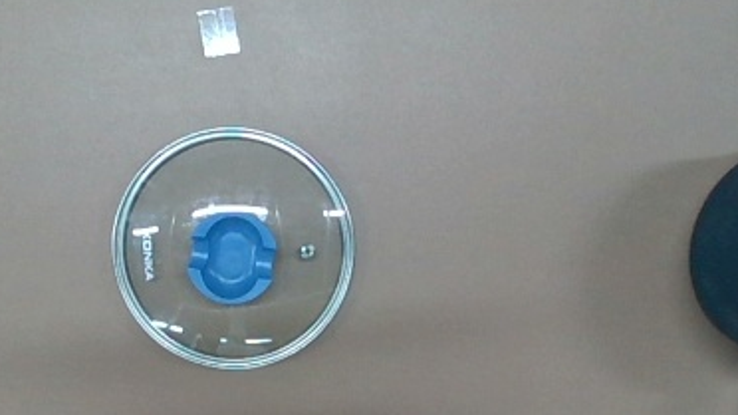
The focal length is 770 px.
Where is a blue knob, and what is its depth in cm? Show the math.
Position in the image: (233, 243)
Opposite edges: (227, 302), (238, 213)
Apparent size = √((238 − 227)² + (302 − 213)²) = 90 px
Physical size ≈ 5.8 cm
Distance = focal length × physical size / apparent size = 770 × 5.8 / 90 = 49.6 cm
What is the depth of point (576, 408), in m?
0.579
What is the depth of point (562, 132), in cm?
54.0
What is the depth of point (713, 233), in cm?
52.7
